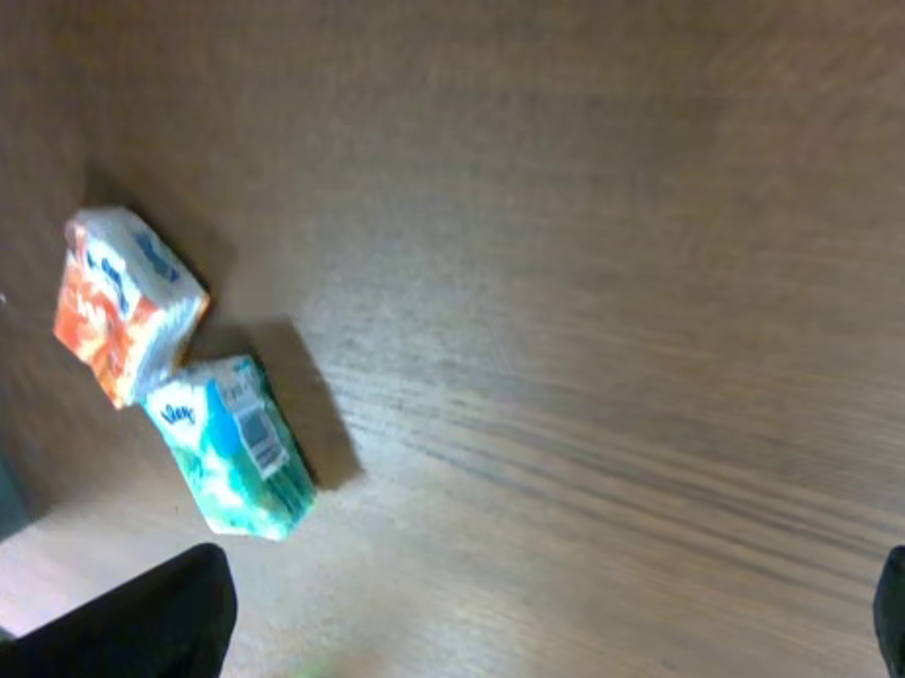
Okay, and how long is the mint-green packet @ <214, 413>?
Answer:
7.9 centimeters
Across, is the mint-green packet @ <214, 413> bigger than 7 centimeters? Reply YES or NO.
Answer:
NO
